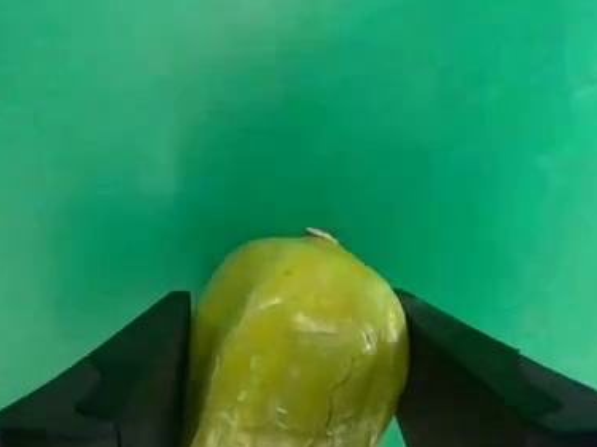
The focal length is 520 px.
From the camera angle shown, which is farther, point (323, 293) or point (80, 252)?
point (80, 252)

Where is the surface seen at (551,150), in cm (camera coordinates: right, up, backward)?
(5.8, 1.7, -12.6)

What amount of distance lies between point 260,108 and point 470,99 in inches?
1.89

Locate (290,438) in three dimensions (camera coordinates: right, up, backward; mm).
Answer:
(-1, -34, -81)

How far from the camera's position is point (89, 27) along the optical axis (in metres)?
0.113

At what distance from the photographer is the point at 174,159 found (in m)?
0.120

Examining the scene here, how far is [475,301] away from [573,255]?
0.026 metres

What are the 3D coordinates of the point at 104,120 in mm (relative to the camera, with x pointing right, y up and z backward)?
(-45, 24, -117)

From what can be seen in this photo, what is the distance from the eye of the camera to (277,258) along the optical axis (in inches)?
3.47

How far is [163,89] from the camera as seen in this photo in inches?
4.60

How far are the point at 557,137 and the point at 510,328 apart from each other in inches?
1.85

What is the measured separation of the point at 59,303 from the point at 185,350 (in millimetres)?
54

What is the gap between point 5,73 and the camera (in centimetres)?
11.3

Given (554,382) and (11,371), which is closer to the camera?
(554,382)

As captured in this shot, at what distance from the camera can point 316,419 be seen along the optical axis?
81 mm

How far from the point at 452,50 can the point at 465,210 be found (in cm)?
3.7

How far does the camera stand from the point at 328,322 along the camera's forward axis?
0.267 feet

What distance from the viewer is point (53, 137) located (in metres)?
0.117

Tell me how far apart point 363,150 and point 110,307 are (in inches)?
2.84

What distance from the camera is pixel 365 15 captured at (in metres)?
0.117
